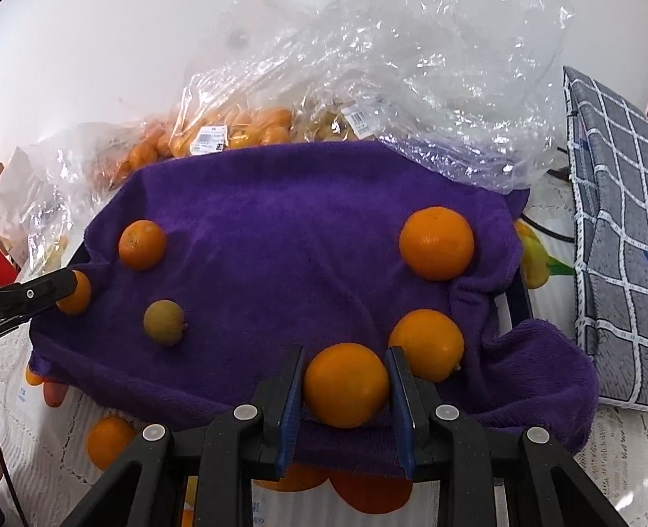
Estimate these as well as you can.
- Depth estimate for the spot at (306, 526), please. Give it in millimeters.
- 100 millimeters
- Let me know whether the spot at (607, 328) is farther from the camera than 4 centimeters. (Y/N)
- Y
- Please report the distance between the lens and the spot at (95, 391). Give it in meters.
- 0.138 meters
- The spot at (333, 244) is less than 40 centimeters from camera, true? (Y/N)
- Y
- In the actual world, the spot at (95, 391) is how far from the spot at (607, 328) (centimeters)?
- 29.6 centimeters
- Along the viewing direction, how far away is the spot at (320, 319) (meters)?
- 0.165 meters
